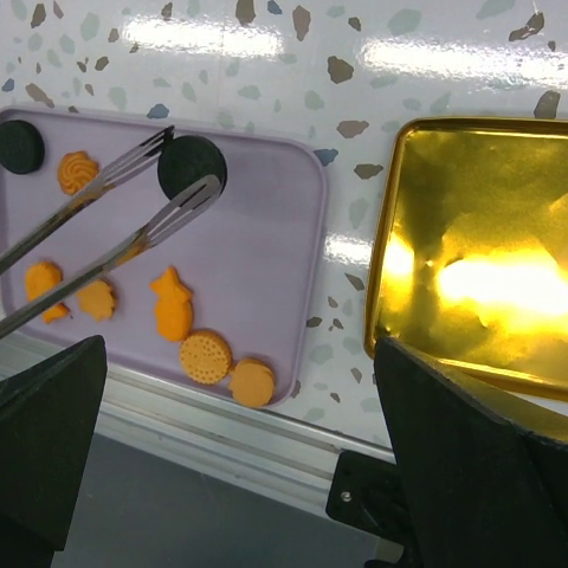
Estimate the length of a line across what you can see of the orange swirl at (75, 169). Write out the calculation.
Physical span ≈ 3.4 cm
Edge pixels: (60, 185), (88, 157)
Span in pixels = √((88 - 60)² + (185 - 157)²) = 40 px
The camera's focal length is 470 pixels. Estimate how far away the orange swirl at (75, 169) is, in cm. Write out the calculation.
Depth = focal length · physical span / span in pixels = 470 · 3.4 / 40 = 40.0 cm
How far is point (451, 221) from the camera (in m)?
0.312
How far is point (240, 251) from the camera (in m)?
0.371
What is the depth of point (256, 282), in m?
0.374
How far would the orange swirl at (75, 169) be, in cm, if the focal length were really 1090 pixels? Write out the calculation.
Depth = focal length · physical span / span in pixels = 1090 · 3.4 / 40 = 92.7 cm
